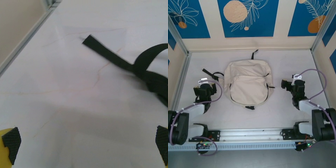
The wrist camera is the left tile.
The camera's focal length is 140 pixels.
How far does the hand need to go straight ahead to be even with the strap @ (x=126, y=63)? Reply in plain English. The approach-axis offset between the TCP and the strap @ (x=126, y=63) is 15.0 cm.
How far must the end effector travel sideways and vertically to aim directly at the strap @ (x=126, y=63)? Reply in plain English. The sideways and vertical offset from the gripper's axis to the strap @ (x=126, y=63) is 6.6 cm right and 0.5 cm up.
